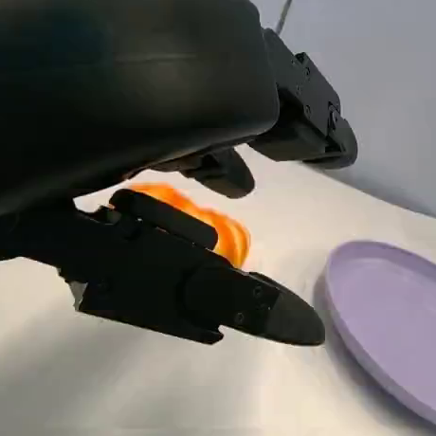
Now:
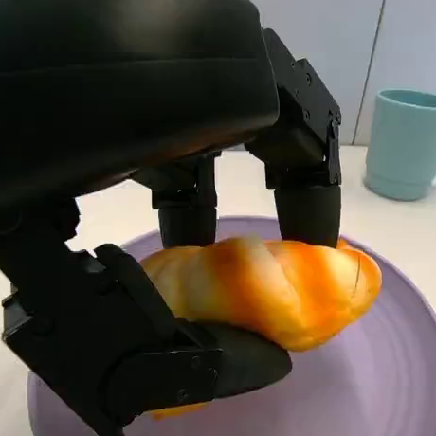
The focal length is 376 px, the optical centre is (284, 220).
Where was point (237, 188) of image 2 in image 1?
[386, 231]
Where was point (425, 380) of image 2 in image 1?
out of view
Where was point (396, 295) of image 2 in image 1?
out of view
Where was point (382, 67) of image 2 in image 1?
out of view
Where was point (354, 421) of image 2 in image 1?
out of view
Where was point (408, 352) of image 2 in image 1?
out of view
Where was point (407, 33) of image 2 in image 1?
out of view
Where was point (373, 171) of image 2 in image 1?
out of view
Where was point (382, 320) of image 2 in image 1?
out of view
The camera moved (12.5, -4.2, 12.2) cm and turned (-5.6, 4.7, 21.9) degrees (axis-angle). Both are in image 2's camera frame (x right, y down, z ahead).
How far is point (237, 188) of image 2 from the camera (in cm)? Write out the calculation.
Match in image 1: (386, 231)
Lens distortion: small
Without the rotation = (386, 231) rotated by (5.6, -4.7, -21.9) degrees = (345, 163)
Shift in x = 345 - 237 = 108 px
Pixels from centre = 345 - 284 = 61 px
Depth = (focal length · move right - pixels from centre · move ahead) / shift = (376 · 12.5 - 61 · 12.2) / 108 = (4700 - 744.2) / 108 = 3955.8 / 108 = 36.6 cm
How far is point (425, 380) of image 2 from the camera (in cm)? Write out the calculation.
Match in image 1: out of view, so can't triangulate
Estimated depth ≈ 17.7 cm
